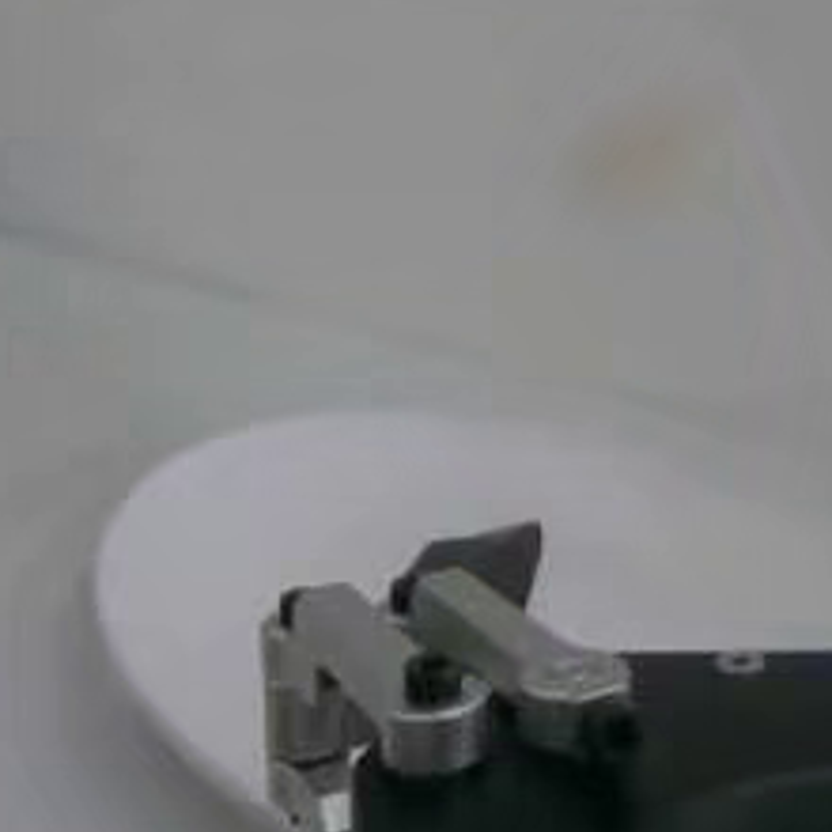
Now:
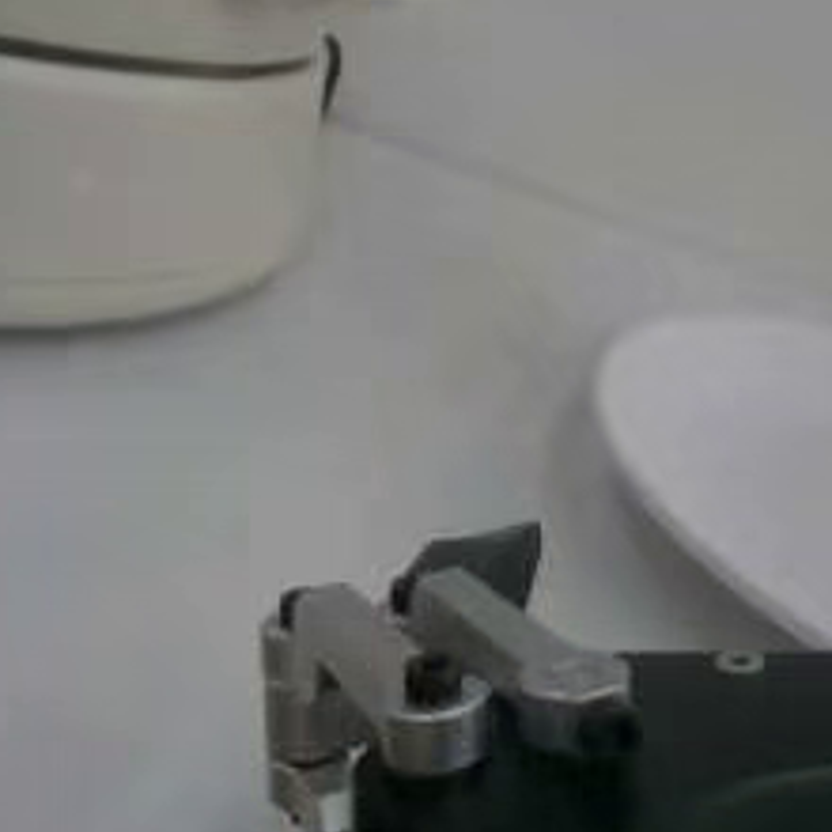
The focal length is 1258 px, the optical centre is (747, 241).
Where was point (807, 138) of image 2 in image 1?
[478, 208]
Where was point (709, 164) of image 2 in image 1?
[378, 240]
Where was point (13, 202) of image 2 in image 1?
out of view
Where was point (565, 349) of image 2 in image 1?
[157, 459]
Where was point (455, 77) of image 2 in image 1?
[99, 164]
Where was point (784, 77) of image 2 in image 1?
[450, 148]
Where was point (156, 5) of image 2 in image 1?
out of view
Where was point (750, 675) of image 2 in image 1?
on the gripper
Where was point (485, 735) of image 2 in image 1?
on the gripper
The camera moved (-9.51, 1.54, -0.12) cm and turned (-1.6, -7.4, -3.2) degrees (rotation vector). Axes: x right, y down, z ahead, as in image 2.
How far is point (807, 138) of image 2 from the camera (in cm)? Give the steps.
In image 1: (478, 208)
Lens distortion: small
Corrected for the turn = (478, 208) rotated by (1.6, 7.4, 3.2) degrees = (647, 164)
Parallax in x = 647 − 807 = -160 px
Pixels from centre = 647 − 747 = -100 px
Depth = (focal length × move right − pixels from centre × move ahead) ÷ parallax = (1258 × (-9.51) − (-100) × (-0.12)) ÷ (-160) = (-11963.58 − 12) ÷ (-160) = -11975.58 ÷ (-160) = 74.8 cm
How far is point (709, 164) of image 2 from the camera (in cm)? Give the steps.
In image 1: (378, 240)
Lens distortion: small
Corrected for the turn = (378, 240) rotated by (1.6, 7.4, 3.2) degrees = (550, 190)
Parallax in x = 550 − 709 = -159 px
Pixels from centre = 550 − 747 = -197 px
Depth = (focal length × move right − pixels from centre × move ahead) ÷ parallax = (1258 × (-9.51) − (-197) × (-0.12)) ÷ (-159) = (-11963.58 − 23.64) ÷ (-159) = -11987.22 ÷ (-159) = 75.4 cm
